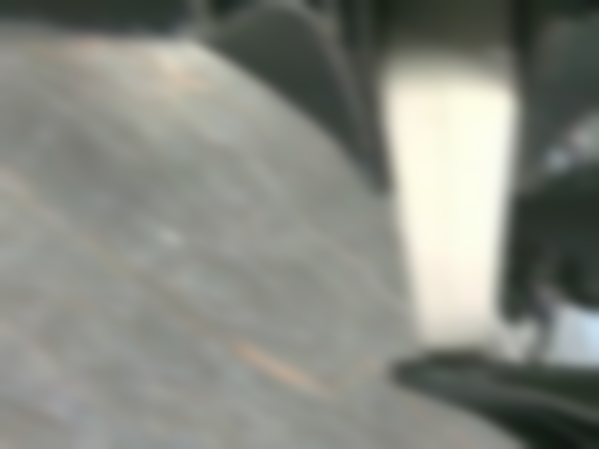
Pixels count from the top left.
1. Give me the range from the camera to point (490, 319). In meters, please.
0.171 metres.
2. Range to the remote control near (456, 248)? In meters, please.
0.139 metres.
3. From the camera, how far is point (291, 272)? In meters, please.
0.451 metres.
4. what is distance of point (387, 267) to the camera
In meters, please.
0.493 metres.
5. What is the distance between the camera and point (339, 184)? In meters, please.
0.459 metres.
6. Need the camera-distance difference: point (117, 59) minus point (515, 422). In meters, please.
0.171 metres.
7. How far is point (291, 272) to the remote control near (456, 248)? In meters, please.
0.315 metres.
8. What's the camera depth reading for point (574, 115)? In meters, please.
0.096 metres.
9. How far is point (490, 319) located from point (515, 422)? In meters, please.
0.053 metres.
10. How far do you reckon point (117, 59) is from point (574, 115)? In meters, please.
0.312 metres.
